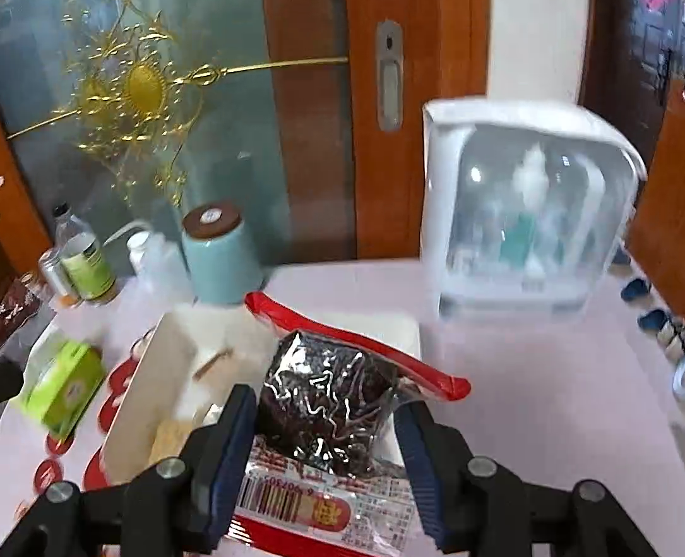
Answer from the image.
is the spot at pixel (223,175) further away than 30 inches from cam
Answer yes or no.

no

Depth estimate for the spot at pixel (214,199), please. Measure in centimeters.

60.9

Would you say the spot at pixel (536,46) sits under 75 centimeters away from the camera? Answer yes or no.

yes

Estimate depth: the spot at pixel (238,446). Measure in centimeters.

8.9

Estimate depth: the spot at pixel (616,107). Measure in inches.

83.3

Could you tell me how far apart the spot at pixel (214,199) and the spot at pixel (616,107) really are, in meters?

2.938

